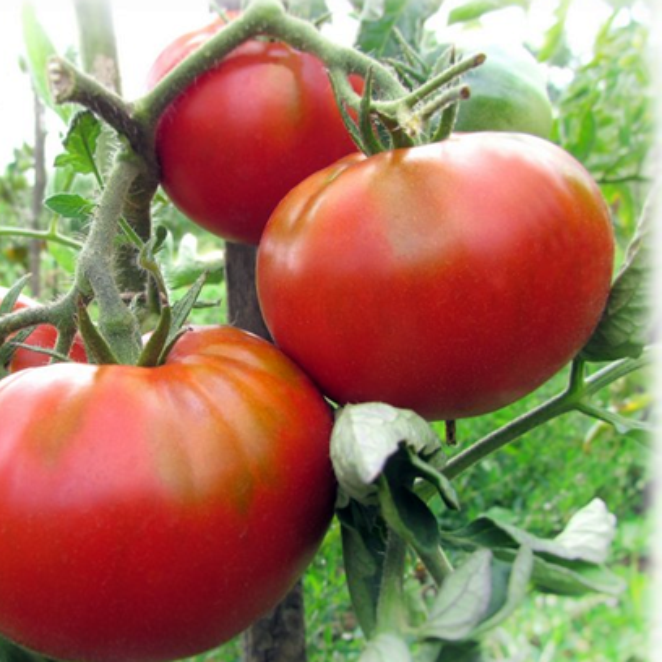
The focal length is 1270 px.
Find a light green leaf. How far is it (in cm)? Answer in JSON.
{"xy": [628, 302], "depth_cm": 35.6}
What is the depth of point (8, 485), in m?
0.321
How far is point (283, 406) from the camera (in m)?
0.338
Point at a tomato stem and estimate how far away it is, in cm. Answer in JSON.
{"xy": [542, 412], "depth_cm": 38.8}
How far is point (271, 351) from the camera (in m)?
0.358
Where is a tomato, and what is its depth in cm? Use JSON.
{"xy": [438, 273], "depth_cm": 32.6}
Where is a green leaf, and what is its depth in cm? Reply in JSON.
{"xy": [557, 554], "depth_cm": 31.3}
